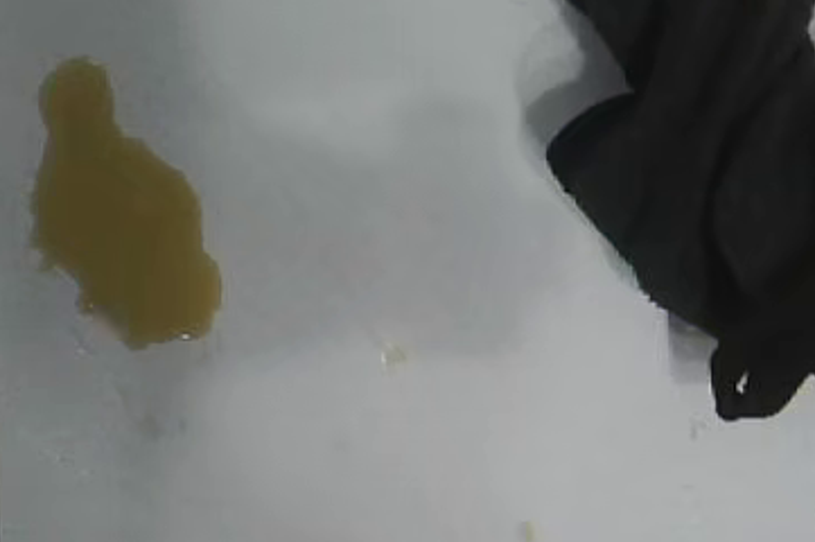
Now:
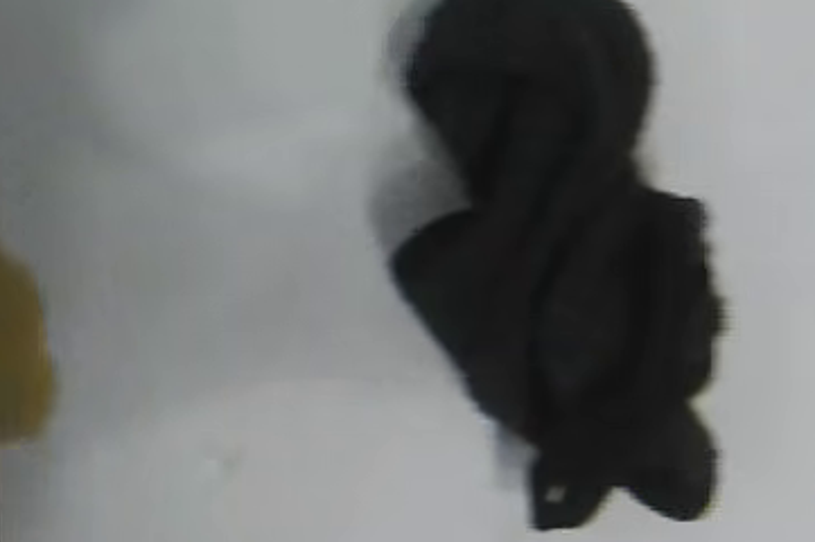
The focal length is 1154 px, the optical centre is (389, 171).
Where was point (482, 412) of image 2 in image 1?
[652, 302]
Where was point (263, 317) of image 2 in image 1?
[415, 215]
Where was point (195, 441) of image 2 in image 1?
[354, 340]
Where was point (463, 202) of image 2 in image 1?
[622, 88]
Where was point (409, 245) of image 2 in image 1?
[564, 136]
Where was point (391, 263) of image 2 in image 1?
[546, 156]
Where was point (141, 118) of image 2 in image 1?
[280, 18]
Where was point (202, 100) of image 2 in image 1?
out of view
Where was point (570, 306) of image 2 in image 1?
[744, 191]
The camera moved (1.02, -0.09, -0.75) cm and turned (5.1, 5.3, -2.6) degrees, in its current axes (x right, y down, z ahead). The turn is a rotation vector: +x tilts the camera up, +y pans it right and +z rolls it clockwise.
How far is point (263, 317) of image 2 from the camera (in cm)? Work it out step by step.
Match in image 1: (415, 215)
Lens distortion: small
Corrected for the turn = (415, 215) rotated by (-5.1, -5.3, 2.6) degrees = (303, 317)
Parallax in x = 303 - 263 = 40 px
Pixels from centre = 303 - 389 = -86 px
Depth = (focal length * move right - pixels from centre * move ahead) / parallax = (1154 * 1.02 - (-86) * (-0.75)) / 40 = (1177.08 - 64.5) / 40 = 1112.58 / 40 = 27.8 cm
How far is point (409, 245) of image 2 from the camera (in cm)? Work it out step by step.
Match in image 1: (564, 136)
Lens distortion: small
Corrected for the turn = (564, 136) rotated by (-5.1, -5.3, 2.6) degrees = (455, 244)
Parallax in x = 455 - 409 = 46 px
Pixels from centre = 455 - 389 = 66 px
Depth = (focal length * move right - pixels from centre * move ahead) / parallax = (1154 * 1.02 - 66 * (-0.75)) / 46 = (1177.08 - (-49.5)) / 46 = 1226.58 / 46 = 26.7 cm
